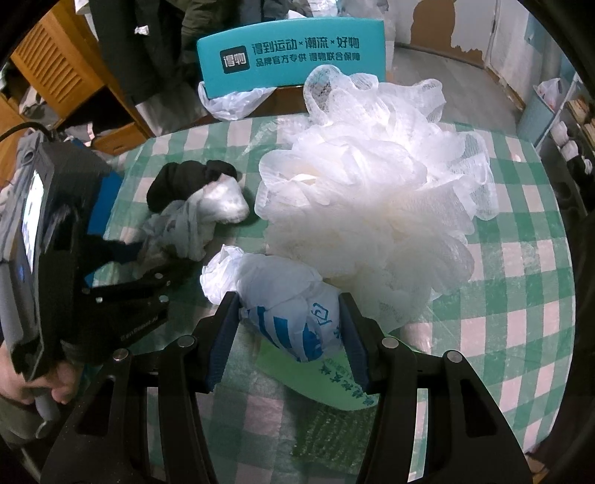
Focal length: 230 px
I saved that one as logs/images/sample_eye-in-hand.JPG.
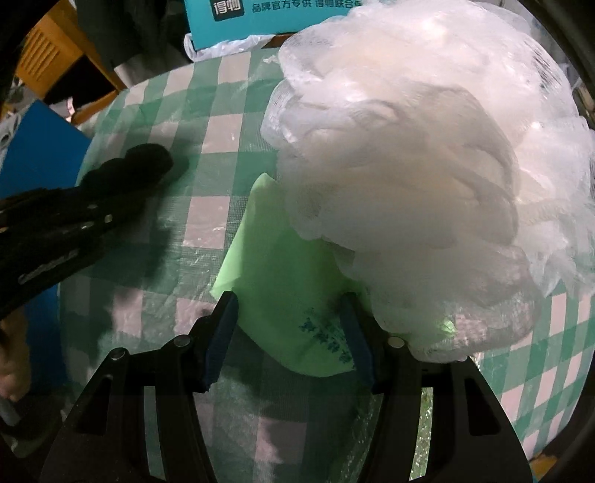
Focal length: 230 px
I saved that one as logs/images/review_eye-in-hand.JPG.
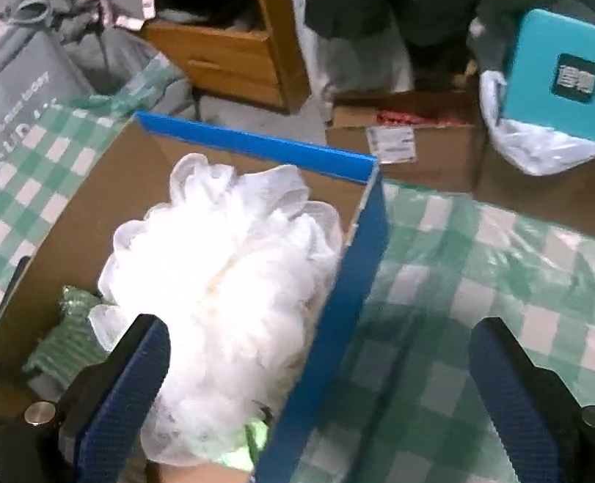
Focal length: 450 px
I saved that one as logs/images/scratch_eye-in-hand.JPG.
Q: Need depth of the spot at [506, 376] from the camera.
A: It's about 8.8 centimeters away.
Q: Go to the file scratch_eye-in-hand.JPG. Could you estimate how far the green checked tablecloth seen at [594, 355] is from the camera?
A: 29.4 centimeters from the camera.
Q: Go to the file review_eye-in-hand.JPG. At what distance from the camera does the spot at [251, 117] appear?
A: The depth is 15.1 centimeters.
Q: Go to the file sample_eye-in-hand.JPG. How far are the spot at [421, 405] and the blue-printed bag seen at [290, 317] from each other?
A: My estimate is 15.1 centimeters.
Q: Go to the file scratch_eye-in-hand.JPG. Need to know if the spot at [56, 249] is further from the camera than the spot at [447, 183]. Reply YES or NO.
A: NO
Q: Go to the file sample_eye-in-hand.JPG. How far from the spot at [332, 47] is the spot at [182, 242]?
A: I'd say 38.5 centimeters.
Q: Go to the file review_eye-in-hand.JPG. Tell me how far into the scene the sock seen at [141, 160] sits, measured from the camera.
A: Its depth is about 11.6 centimeters.
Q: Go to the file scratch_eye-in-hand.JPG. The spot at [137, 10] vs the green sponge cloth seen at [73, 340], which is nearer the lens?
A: That's the green sponge cloth seen at [73, 340].
